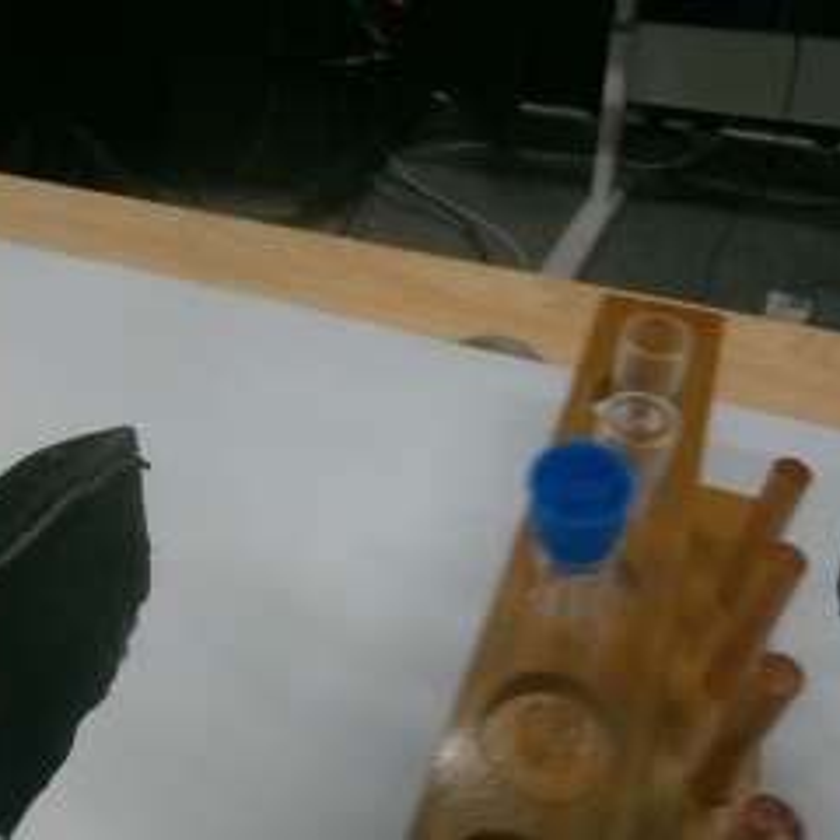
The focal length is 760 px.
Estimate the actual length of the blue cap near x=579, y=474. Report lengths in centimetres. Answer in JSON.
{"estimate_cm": 2}
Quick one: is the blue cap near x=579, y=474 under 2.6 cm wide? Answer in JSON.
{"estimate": true}
